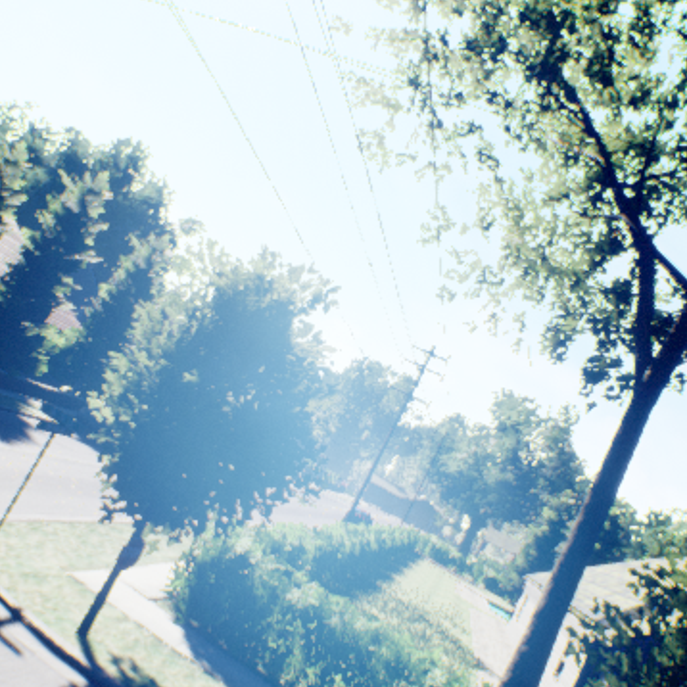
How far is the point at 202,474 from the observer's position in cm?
934

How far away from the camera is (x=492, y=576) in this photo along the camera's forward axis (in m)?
62.3

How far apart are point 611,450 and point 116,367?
28.3 meters

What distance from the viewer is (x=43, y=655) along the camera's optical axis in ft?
25.5

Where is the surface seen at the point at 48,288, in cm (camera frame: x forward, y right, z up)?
(2743, -1341, 242)

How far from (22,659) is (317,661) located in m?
4.88

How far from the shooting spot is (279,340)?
904 centimetres

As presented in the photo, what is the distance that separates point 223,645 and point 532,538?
54.7 m

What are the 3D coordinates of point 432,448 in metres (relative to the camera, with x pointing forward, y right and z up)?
(79.34, 11.35, -13.69)

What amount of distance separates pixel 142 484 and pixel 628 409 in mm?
10365

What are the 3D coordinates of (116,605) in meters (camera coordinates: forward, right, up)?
(10.25, -3.92, -4.52)

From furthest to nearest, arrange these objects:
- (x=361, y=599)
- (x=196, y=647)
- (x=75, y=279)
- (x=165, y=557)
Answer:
(x=75, y=279), (x=361, y=599), (x=165, y=557), (x=196, y=647)

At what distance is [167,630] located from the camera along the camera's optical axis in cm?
1037

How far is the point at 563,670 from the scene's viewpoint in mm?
20244

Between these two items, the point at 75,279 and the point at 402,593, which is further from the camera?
the point at 75,279

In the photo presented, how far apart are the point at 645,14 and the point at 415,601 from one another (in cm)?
2497

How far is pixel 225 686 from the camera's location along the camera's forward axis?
9.43 metres

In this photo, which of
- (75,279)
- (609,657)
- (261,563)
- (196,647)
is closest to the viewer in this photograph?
(609,657)

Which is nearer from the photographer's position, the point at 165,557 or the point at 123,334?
the point at 165,557

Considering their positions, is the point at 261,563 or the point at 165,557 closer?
the point at 261,563

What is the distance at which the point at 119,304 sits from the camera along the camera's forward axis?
33594mm

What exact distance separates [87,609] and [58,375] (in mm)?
25215

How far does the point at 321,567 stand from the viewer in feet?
67.5
